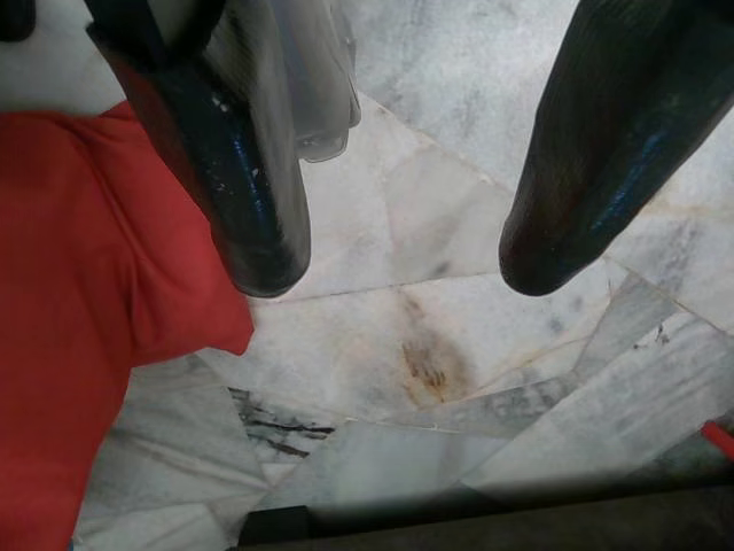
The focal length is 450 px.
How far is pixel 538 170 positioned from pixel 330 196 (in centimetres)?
53.8

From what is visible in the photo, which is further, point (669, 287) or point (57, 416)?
point (669, 287)

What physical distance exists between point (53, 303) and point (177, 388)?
39.9 cm

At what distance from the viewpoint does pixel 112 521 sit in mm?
925

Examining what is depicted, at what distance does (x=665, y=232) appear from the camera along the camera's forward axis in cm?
65.5

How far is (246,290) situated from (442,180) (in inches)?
21.19

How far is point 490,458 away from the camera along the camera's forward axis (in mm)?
883

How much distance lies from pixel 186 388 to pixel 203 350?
0.090 meters

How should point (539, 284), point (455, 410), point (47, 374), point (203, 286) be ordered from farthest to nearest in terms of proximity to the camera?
point (455, 410)
point (203, 286)
point (47, 374)
point (539, 284)

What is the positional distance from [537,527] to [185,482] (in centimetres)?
66.6

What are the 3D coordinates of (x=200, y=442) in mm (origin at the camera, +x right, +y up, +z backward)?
(-311, -294, -826)

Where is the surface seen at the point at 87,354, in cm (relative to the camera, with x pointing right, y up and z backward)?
(-27.9, -7.1, -44.4)

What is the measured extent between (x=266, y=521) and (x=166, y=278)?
0.598 m

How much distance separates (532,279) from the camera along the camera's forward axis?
0.094 metres

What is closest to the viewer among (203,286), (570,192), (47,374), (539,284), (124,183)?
(570,192)

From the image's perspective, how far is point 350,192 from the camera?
60.1cm

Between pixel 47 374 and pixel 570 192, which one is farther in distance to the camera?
pixel 47 374

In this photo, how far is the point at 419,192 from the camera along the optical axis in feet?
1.986

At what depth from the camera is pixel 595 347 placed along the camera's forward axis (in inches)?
29.89

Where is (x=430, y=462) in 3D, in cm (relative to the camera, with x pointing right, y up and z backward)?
(11.9, -35.1, -88.0)

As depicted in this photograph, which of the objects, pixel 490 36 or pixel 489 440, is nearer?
pixel 490 36

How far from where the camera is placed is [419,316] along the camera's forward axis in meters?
0.710

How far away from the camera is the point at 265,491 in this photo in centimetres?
89.9
